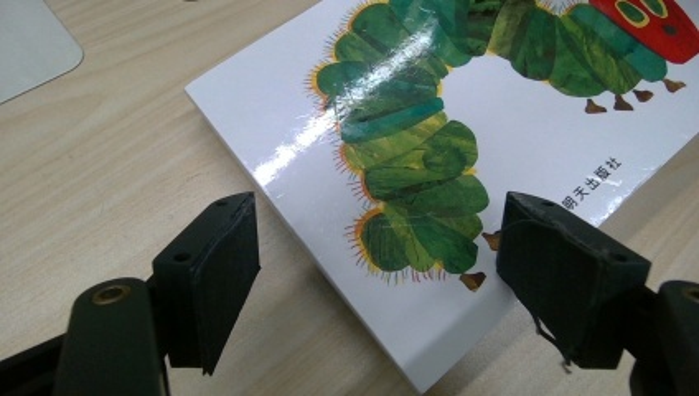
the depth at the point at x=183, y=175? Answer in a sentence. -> That's 13.8 cm.
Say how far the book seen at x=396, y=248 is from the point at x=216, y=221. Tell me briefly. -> roughly 4.6 cm
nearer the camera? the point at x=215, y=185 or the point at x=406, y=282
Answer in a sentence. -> The point at x=406, y=282 is nearer.
